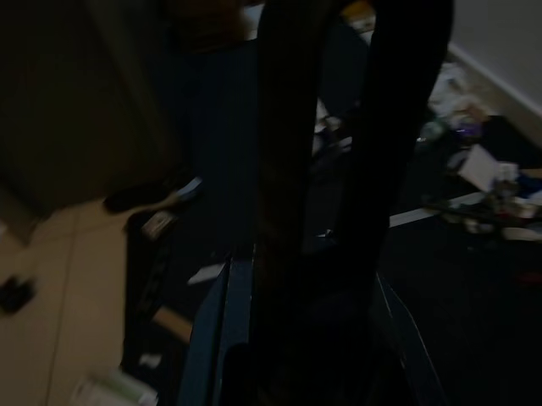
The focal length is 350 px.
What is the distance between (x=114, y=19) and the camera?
83.3cm

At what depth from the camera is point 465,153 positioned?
1063 millimetres

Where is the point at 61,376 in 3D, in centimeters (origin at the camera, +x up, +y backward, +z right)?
(-43.4, -84.4, -52.4)

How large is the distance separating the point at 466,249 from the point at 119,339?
94.7 cm

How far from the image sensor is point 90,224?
3.750 ft

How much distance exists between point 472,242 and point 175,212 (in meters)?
0.886

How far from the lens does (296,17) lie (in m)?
0.063

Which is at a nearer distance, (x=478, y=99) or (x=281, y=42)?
(x=281, y=42)

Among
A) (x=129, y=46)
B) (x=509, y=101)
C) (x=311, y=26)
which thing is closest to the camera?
(x=311, y=26)

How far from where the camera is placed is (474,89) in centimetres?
128.0

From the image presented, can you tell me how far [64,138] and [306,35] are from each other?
3.637 ft

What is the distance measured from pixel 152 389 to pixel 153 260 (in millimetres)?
347

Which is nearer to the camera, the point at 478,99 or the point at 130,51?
the point at 130,51

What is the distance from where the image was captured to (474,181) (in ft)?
3.323

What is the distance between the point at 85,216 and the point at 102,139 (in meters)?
0.315

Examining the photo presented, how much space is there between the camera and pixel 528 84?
1.076 meters

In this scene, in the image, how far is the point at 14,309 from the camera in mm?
972

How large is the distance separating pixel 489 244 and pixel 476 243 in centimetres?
3.4

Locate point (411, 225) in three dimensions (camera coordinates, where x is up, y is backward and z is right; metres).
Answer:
(-0.066, -0.979, 0.401)

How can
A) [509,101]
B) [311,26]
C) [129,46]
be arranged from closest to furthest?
[311,26]
[129,46]
[509,101]

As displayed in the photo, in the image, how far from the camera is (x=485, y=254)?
2.956ft

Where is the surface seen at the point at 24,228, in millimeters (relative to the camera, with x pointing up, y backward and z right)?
(-88, -1129, -822)

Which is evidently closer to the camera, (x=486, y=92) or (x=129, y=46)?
(x=129, y=46)
